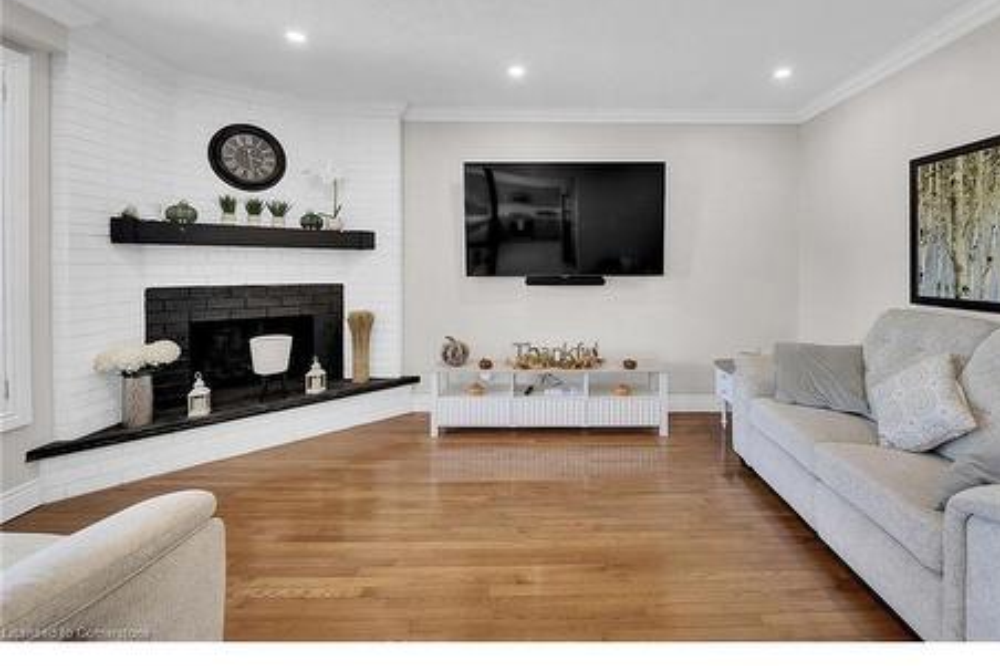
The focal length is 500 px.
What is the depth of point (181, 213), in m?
3.123
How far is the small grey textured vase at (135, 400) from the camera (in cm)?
283.8
